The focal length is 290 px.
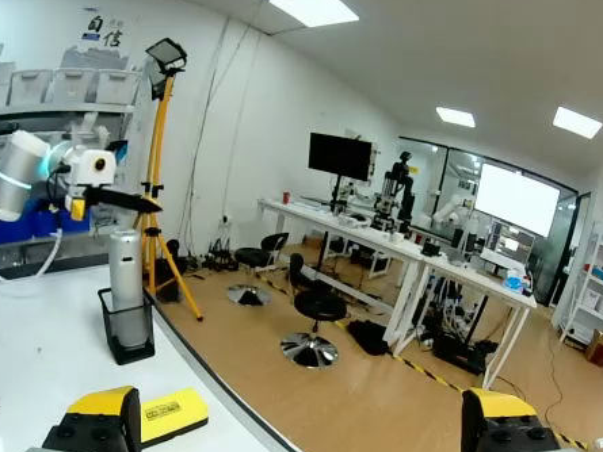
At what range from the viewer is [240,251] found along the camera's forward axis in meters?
2.274

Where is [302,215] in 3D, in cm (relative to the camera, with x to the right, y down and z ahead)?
(1.1, -8.2, 228.2)

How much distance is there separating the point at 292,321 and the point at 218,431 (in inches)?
72.45

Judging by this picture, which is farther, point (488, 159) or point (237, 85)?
point (488, 159)

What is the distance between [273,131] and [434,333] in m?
2.710

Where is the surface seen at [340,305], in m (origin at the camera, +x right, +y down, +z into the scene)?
(0.234, 0.466, 1.636)

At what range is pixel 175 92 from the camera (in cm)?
221.1

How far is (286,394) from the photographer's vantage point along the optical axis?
1294mm

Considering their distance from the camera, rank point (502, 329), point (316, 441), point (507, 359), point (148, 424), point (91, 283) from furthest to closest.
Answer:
1. point (502, 329)
2. point (507, 359)
3. point (316, 441)
4. point (91, 283)
5. point (148, 424)

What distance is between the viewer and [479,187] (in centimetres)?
175.0

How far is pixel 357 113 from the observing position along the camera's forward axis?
14.306 feet

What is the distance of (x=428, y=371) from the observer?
1661mm

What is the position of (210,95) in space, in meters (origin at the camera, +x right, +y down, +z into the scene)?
(-0.867, -1.303, 2.491)

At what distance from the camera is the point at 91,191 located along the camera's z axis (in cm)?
39.2

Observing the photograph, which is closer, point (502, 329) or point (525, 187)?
point (525, 187)

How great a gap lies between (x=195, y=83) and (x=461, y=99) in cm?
334.6

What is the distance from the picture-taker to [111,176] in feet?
1.440

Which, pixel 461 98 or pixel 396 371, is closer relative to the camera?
pixel 396 371

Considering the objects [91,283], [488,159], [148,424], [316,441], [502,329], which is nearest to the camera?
[148,424]

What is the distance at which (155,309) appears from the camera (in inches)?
20.11

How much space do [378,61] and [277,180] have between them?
199.4cm

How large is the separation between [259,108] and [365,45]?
140.3cm

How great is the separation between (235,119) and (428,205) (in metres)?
4.127
